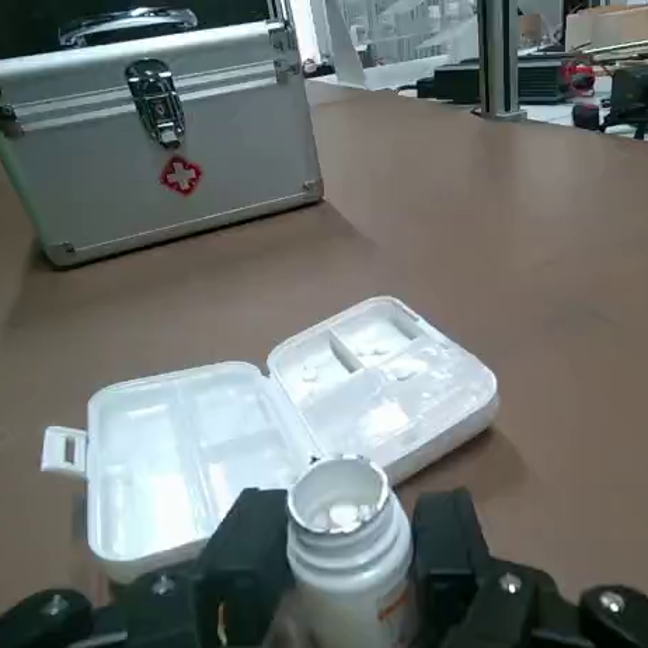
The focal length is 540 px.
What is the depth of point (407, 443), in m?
0.199
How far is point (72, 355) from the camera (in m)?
0.331
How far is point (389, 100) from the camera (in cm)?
105.4
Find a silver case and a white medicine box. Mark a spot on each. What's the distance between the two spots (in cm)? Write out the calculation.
Silver case: pixel (84, 162), depth ≈ 42.7 cm
White medicine box: pixel (372, 385), depth ≈ 23.0 cm
Offset across the image ≈ 28.5 cm
Depth offset = 42.7 − 23.0 = 19.7 cm
Straight-line distance = √(offset across the image² + depth offset²) = √(28.5² + 19.7²) = 34.6 cm
